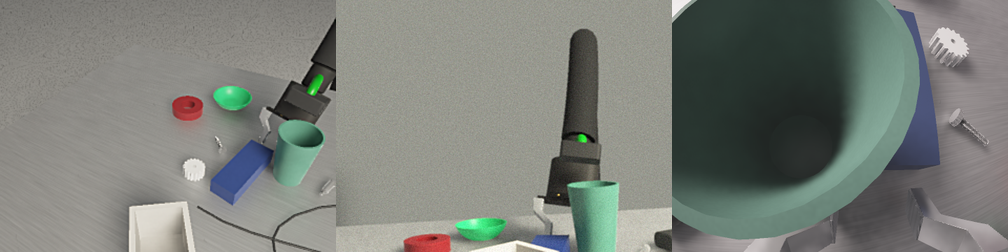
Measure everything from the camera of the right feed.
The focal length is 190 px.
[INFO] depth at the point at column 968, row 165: 0.127m
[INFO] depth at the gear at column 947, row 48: 0.141m
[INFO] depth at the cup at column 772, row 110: 0.106m
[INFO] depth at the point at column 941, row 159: 0.127m
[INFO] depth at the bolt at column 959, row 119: 0.124m
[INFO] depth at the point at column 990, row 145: 0.134m
